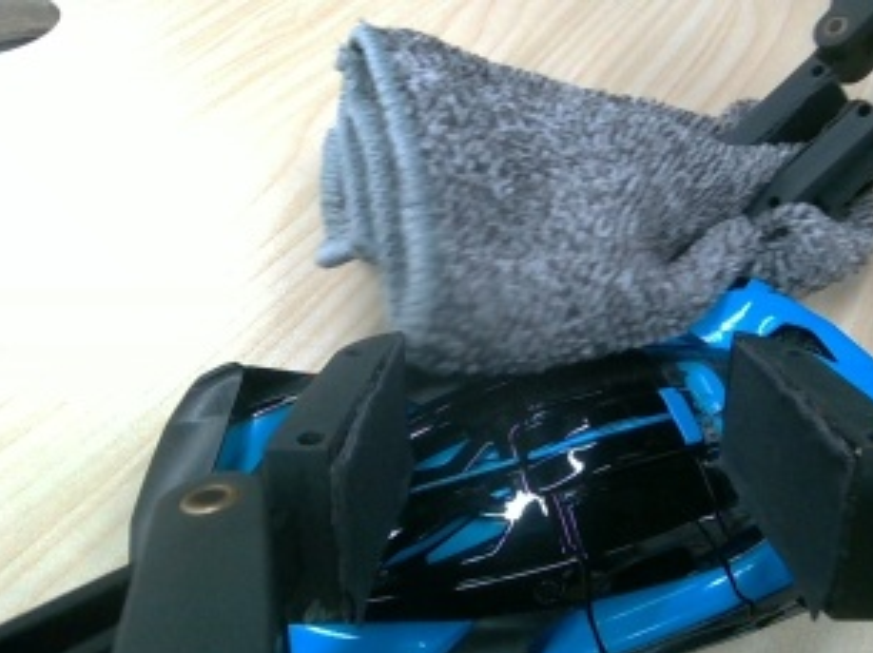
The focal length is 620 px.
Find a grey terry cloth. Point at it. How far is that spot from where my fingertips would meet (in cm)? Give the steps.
Where the fingertips would meet: at (561, 383), depth ≈ 11.4 cm
Grey terry cloth: at (534, 198), depth ≈ 11.0 cm
Forward = object depth - fingertip depth = 11.0 - 11.4 = -0.4 cm
Right of the fingertips ≈ -0.5 cm
Down from the fingertips ≈ -3.3 cm
Straight-line distance = √(forward² + right² + down²) = √((-0.4)² + (-0.5)² + (-3.3)²) = 3.4 cm
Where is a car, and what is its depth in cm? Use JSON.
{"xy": [580, 560], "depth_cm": 8.5}
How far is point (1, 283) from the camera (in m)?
0.163
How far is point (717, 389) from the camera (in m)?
0.104
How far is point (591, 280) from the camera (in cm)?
10.5
